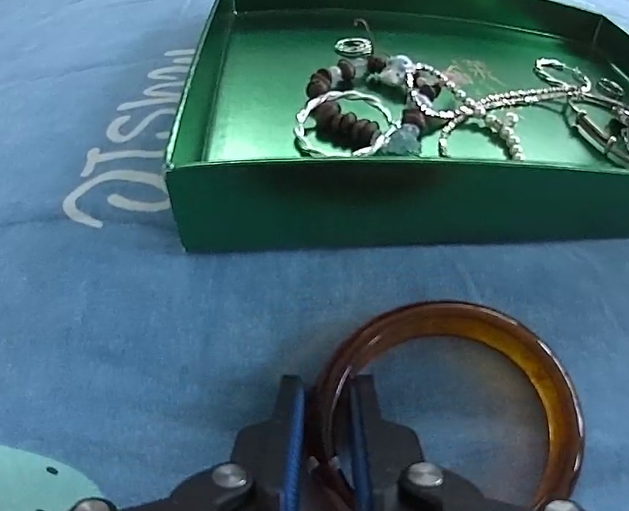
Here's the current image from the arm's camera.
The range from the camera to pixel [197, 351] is 12.4 cm.
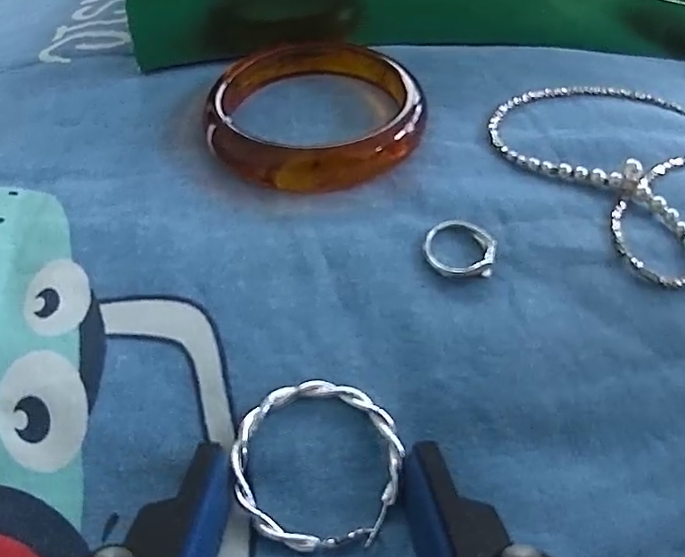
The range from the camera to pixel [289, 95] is 19.5 cm.
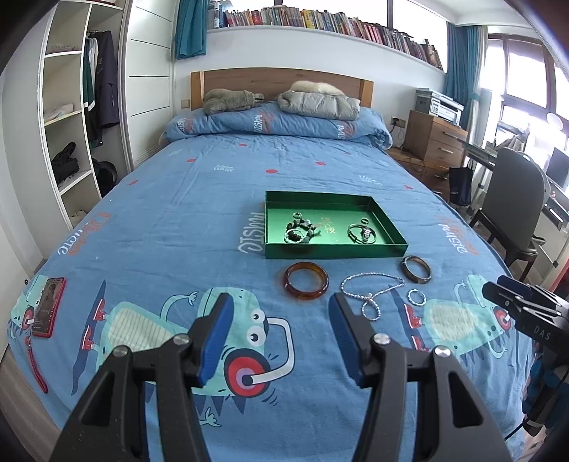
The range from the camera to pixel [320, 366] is 25.4 cm.
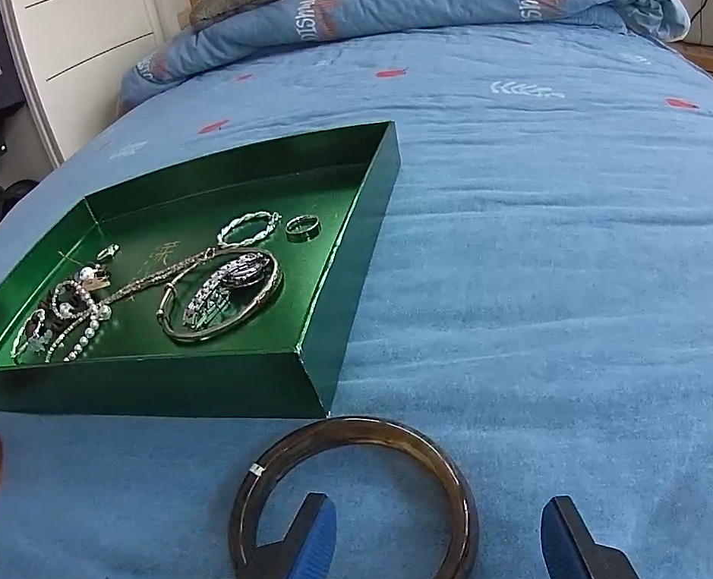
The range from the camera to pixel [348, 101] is 52.2 cm.
